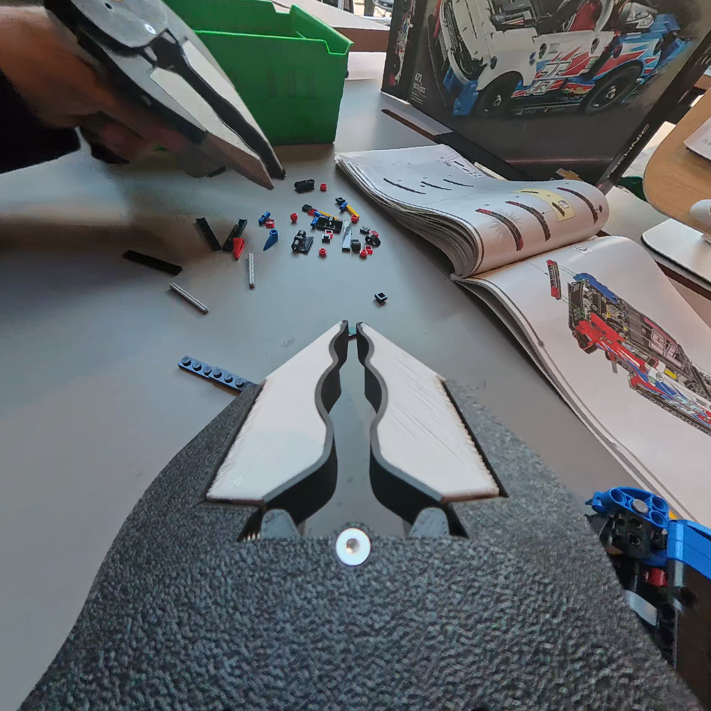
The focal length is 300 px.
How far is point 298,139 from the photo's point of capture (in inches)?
15.66

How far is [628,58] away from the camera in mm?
319

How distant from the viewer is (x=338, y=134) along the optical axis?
441mm

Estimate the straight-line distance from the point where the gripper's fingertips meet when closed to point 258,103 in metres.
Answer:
0.359

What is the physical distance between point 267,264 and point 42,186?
237mm

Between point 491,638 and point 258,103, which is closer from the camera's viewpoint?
point 491,638

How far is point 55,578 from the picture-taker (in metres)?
0.129

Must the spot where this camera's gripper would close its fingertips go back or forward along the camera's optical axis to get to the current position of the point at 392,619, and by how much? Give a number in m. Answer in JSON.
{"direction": "back", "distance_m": 0.109}

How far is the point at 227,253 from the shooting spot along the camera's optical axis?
10.36 inches

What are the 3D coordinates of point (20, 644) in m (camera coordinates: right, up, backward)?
(-0.131, -0.113, -0.117)

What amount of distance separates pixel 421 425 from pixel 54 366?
8.98 inches

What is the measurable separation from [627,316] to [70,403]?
1.351ft

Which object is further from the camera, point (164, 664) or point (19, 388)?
point (19, 388)

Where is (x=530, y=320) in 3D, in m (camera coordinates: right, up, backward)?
(0.136, 0.027, -0.231)

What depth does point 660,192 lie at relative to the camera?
0.296 metres

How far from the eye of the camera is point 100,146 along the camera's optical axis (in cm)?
25.1

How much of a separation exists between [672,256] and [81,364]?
1.906 ft

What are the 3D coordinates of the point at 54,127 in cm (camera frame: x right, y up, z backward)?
(-22.1, 16.7, -21.9)

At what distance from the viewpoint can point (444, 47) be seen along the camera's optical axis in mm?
469

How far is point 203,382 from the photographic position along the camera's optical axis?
0.190 m

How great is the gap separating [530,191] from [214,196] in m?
0.324

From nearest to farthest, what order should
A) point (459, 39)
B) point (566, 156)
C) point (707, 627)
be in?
point (707, 627), point (566, 156), point (459, 39)

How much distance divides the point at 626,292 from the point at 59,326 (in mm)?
447

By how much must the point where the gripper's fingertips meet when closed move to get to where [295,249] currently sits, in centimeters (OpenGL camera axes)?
(-5.4, 8.2, -11.9)

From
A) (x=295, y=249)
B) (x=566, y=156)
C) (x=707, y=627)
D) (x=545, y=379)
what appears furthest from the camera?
(x=566, y=156)

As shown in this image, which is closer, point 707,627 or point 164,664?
point 164,664

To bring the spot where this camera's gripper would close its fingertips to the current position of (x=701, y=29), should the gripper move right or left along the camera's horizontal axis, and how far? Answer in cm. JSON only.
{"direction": "right", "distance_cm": 32.0}
